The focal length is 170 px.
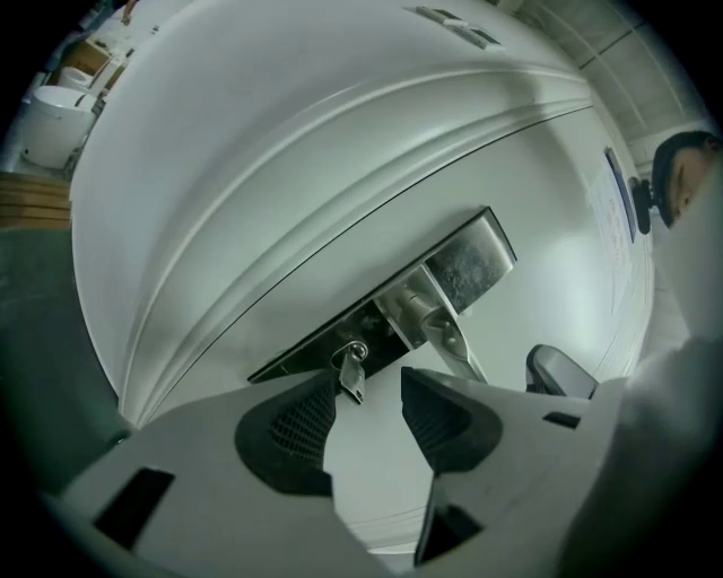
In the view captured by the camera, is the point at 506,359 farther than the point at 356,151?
Yes

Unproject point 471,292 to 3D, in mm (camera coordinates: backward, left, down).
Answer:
(-150, -105, 5)

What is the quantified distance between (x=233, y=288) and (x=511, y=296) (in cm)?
30.1

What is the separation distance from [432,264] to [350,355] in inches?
4.30

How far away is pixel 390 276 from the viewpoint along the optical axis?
0.502 feet

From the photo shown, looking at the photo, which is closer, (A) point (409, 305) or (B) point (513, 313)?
(A) point (409, 305)

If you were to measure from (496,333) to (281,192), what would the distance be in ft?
0.87

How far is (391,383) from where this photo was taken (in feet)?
0.55

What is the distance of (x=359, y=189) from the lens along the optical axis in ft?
0.46

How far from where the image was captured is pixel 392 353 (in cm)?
15.2

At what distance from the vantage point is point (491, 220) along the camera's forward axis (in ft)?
0.47

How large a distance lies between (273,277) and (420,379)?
14.7 centimetres

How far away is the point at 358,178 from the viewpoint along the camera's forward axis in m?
0.14

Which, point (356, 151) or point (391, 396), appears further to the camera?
point (391, 396)

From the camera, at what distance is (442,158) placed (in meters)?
0.14

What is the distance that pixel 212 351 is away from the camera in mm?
162

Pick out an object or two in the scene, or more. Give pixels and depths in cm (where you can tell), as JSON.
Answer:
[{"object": "key", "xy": [353, 371]}, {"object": "lock plate", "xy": [468, 261], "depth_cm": 14.5}]

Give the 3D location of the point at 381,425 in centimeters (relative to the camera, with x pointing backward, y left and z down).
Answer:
(-17.6, -2.2, 17.0)
